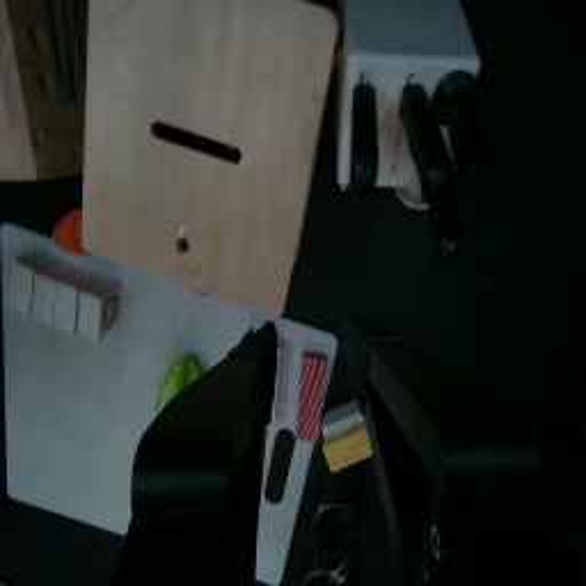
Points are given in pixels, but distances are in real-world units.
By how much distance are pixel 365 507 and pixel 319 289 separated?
0.622 ft

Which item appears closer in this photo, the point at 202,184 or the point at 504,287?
the point at 202,184

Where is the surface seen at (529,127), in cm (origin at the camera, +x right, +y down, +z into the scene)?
(19.9, -10.4, 30.1)

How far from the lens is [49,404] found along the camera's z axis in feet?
1.30

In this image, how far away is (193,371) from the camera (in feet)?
1.16

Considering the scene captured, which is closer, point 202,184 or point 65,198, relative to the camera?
point 202,184

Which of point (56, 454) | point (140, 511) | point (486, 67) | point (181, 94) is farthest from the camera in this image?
point (56, 454)

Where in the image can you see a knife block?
[413,37]

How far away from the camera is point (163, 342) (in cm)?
36.5

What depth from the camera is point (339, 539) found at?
38.2 centimetres

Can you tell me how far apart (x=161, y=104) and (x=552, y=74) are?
0.30 metres

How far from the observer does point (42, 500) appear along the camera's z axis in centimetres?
42.4

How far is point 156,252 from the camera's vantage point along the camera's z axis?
0.24 m

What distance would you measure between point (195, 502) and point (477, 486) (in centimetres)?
5.6

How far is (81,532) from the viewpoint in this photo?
17.01 inches

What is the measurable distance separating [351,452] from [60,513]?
1.165ft

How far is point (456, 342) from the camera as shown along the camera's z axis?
0.34 metres

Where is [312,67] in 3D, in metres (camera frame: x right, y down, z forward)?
(0.010, -0.095, 0.203)
